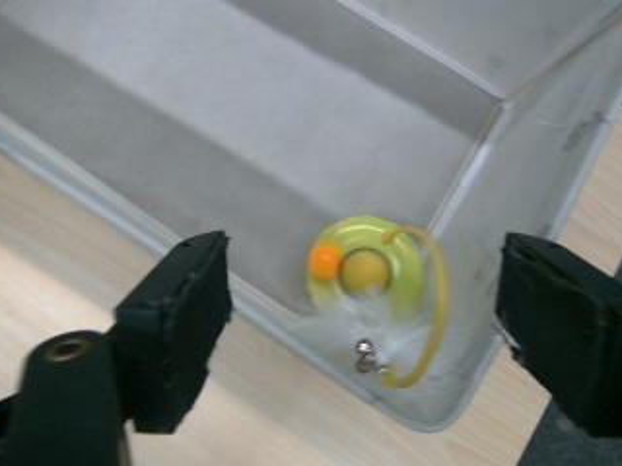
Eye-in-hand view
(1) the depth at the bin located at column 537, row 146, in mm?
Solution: 246
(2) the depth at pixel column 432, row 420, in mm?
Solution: 160
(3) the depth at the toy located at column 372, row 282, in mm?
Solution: 304
